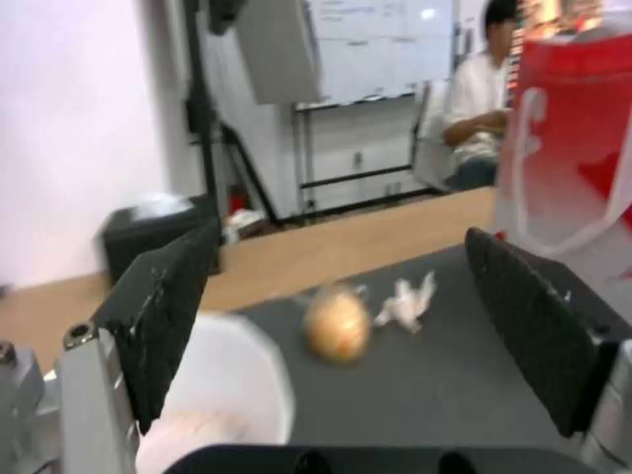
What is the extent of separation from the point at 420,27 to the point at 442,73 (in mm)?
468

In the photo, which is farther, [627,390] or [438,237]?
[438,237]

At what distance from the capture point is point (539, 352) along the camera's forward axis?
0.275 feet

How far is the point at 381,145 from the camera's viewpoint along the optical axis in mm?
3434

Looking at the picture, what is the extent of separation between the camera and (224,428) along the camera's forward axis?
0.327m

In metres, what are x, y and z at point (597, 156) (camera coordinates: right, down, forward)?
(0.282, -0.061, 0.316)

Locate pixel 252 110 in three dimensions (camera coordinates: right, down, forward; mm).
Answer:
(-570, -883, 2952)

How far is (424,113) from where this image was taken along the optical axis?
236.1cm

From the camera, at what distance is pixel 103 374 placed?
0.069 m

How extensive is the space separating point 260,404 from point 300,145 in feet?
9.654

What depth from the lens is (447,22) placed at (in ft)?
10.790

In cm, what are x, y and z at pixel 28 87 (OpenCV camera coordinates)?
(-52.3, -20.7, 58.2)

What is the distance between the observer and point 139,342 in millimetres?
79

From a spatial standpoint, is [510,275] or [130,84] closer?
[510,275]

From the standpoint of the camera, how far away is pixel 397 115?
3.400 metres

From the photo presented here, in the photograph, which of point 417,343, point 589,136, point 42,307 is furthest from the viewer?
point 42,307

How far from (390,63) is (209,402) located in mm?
3273

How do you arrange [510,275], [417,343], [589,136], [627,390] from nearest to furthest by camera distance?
[627,390] → [510,275] → [589,136] → [417,343]

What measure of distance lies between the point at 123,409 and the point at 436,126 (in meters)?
2.436

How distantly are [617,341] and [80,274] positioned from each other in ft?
2.714

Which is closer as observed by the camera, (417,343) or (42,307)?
(417,343)

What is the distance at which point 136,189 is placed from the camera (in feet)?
2.209

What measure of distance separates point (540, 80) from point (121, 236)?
63.6cm
